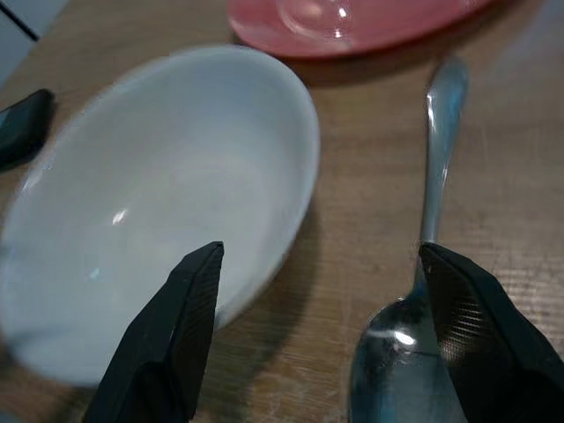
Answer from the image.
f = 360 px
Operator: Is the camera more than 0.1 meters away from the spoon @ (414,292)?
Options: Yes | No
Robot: Yes
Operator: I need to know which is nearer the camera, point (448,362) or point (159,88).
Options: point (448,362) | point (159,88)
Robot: point (448,362)
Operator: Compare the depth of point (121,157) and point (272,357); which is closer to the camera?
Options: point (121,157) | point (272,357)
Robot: point (272,357)
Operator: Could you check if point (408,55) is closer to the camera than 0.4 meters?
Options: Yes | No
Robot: Yes
